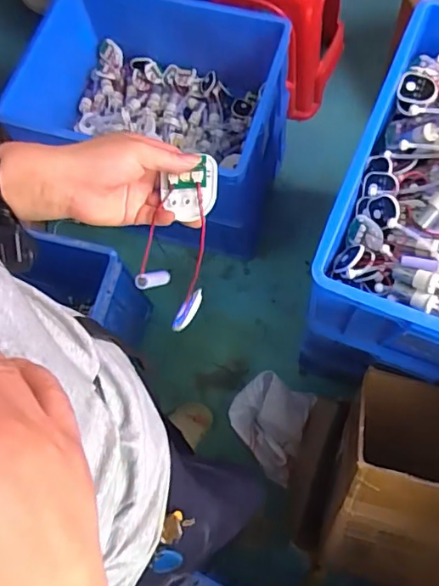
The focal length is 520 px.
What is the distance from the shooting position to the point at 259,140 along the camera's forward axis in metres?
1.16

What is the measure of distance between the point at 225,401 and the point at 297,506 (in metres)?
0.35

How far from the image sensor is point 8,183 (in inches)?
16.14

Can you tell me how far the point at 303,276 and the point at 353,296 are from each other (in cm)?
78.7

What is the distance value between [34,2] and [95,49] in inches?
22.65

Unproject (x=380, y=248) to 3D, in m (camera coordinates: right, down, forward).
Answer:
(0.244, -0.066, 0.757)

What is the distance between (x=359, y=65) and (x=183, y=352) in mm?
1188

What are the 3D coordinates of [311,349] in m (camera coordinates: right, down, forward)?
(0.205, 0.124, 1.121)

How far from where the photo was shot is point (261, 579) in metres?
1.25

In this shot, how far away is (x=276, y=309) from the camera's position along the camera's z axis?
146.0cm

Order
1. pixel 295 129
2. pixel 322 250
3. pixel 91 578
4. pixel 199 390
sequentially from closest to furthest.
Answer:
pixel 91 578 < pixel 322 250 < pixel 199 390 < pixel 295 129

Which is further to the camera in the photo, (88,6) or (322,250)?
(88,6)

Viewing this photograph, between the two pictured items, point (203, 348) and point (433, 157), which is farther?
point (203, 348)

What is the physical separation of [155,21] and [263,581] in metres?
1.41

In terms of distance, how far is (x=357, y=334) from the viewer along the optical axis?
0.88m

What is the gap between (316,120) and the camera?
76.33 inches

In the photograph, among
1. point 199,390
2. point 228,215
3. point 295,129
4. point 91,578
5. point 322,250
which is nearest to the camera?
point 91,578

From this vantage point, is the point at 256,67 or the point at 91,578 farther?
the point at 256,67

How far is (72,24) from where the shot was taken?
138.0 centimetres

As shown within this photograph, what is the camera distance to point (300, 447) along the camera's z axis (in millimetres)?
1269

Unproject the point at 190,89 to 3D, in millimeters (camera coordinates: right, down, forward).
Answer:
(-72, -547, 1416)

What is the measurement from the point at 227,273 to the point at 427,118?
2.702 feet

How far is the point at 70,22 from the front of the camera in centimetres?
137.3
